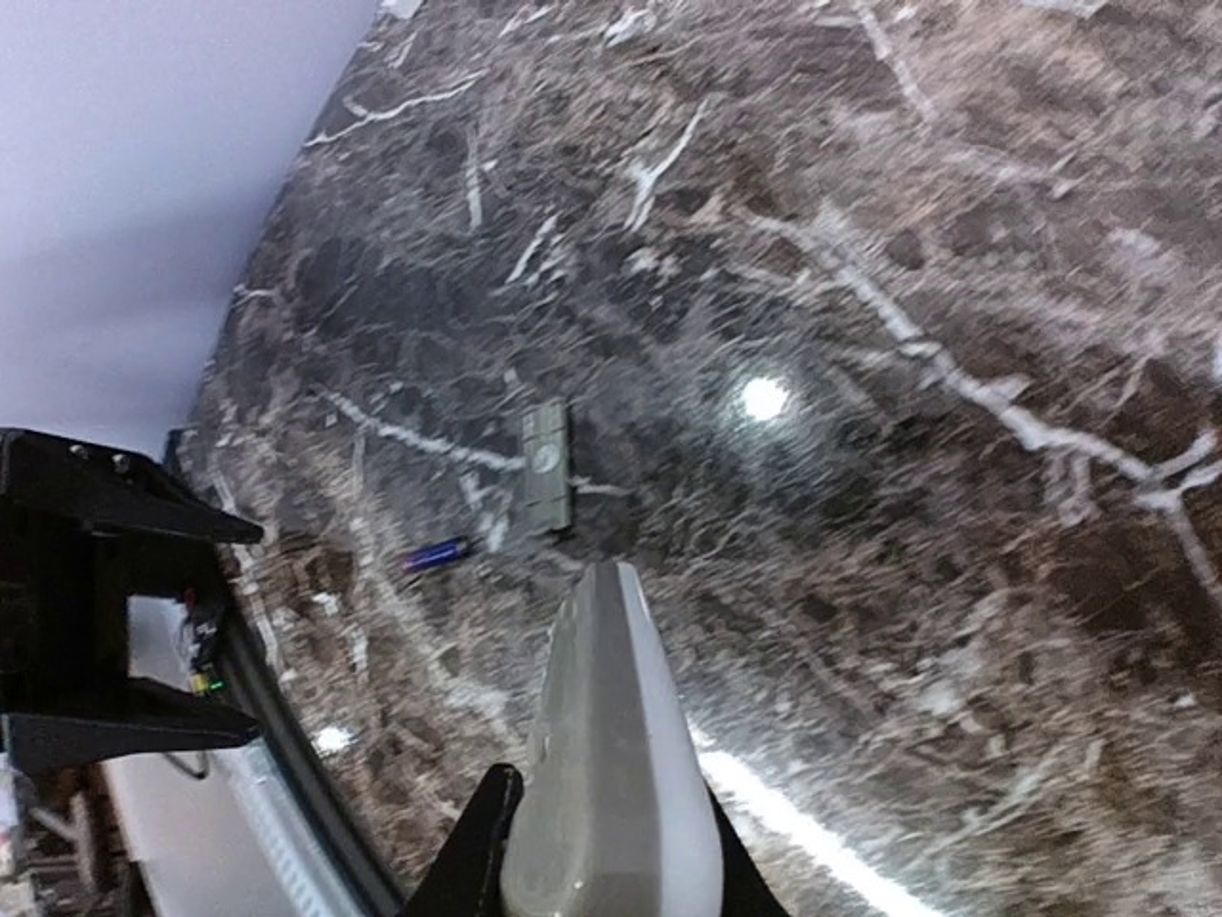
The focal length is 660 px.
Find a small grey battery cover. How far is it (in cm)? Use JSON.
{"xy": [545, 425], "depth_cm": 28.3}
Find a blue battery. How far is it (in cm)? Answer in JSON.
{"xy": [455, 549], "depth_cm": 29.6}
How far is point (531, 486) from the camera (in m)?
0.28
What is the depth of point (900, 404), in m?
0.19
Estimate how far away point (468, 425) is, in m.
0.32
